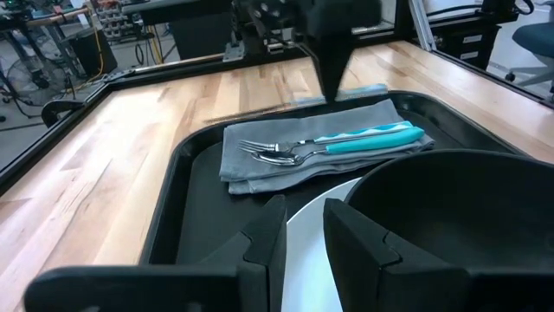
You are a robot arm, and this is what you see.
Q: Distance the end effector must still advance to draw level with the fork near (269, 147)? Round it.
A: approximately 22 centimetres
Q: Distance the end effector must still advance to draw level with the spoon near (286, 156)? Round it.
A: approximately 20 centimetres
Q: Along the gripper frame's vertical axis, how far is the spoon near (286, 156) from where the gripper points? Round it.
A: down 5 centimetres
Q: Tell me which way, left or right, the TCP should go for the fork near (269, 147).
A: left
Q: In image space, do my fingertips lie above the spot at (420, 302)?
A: yes
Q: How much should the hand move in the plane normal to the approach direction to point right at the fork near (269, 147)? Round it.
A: left 2 centimetres, then down 5 centimetres
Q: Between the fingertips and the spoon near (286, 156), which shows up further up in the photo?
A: the spoon near (286, 156)
